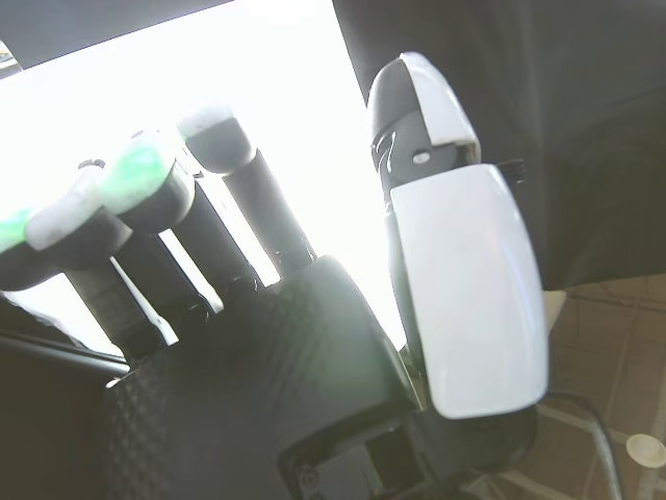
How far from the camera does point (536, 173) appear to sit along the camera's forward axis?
78.7cm

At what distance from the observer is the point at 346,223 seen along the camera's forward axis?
622 mm
